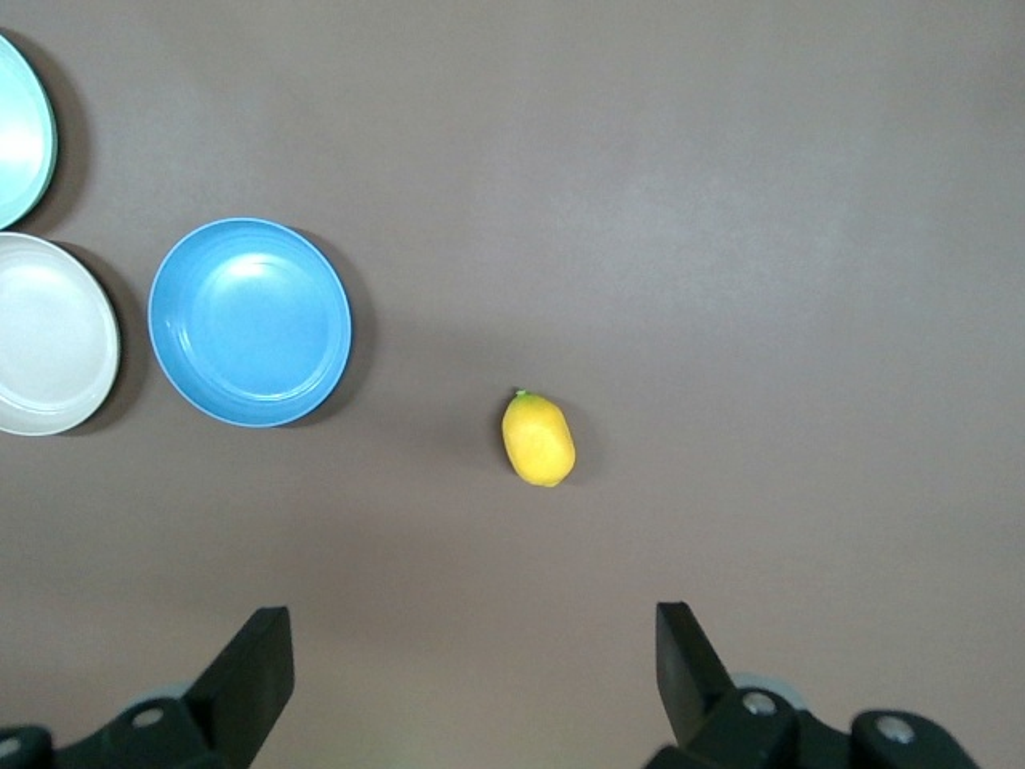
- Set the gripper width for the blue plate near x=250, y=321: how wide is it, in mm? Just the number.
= 197
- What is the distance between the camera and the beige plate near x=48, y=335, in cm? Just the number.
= 61.3
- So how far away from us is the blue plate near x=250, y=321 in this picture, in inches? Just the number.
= 23.5
